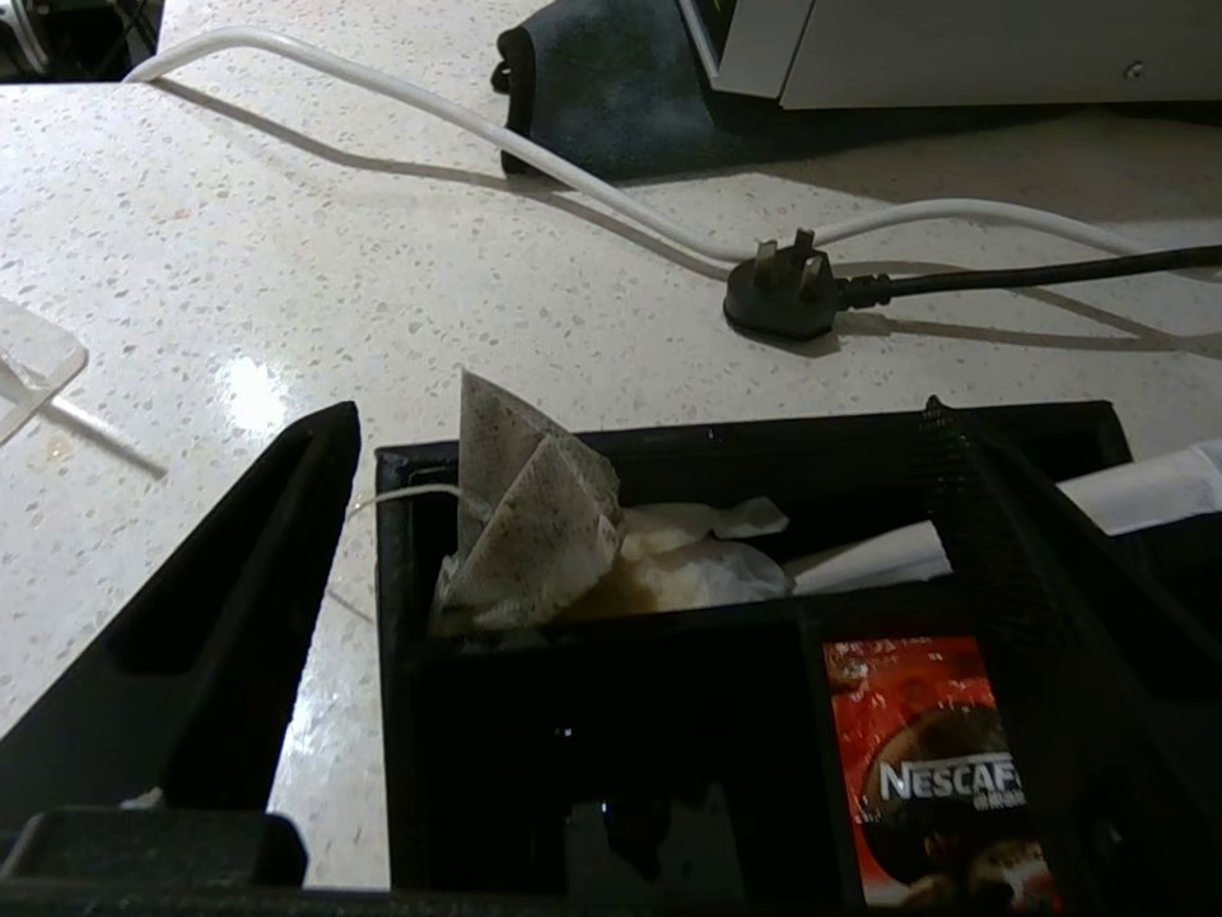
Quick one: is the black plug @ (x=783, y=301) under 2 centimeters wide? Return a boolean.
False
